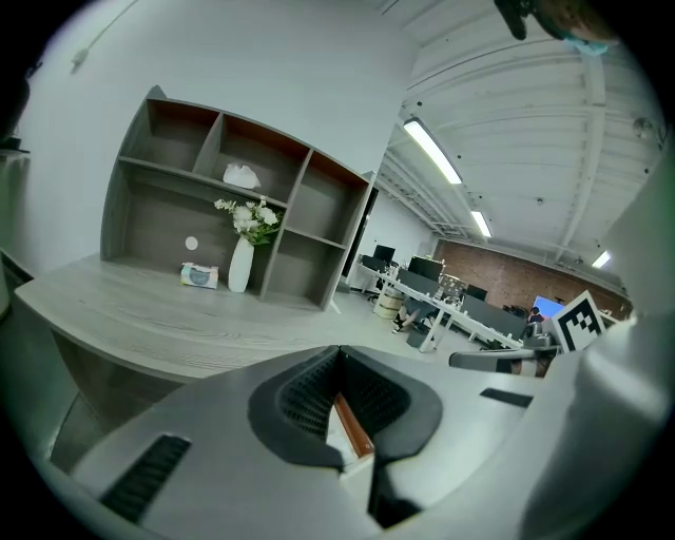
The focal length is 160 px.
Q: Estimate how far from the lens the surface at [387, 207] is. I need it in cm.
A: 382.3 centimeters
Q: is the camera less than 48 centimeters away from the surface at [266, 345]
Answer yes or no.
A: yes
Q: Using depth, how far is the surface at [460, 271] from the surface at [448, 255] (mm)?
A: 679 millimeters
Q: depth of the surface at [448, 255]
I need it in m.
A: 4.660 meters
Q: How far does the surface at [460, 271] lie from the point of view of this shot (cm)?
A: 424.9 centimeters
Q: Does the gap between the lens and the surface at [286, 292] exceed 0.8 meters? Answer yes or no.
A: no
